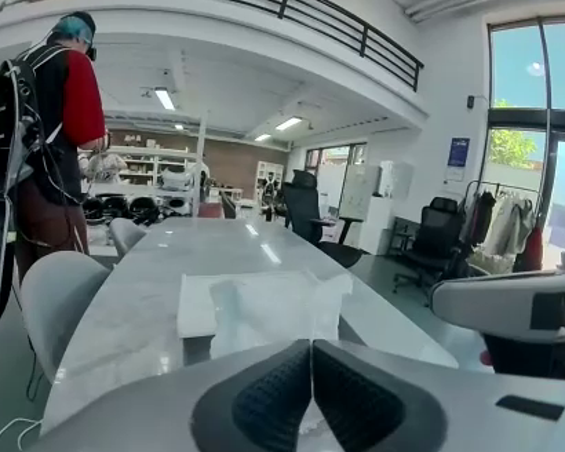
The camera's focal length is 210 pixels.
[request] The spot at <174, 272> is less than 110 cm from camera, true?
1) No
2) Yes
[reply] 2
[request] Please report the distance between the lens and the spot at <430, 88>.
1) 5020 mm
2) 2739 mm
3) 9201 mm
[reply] 2
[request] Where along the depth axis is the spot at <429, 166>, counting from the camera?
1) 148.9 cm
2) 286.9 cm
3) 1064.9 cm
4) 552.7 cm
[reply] 2
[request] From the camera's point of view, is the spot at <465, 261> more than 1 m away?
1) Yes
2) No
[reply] 1
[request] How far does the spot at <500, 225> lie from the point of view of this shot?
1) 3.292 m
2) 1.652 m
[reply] 2
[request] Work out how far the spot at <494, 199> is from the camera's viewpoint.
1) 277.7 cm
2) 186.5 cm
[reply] 2
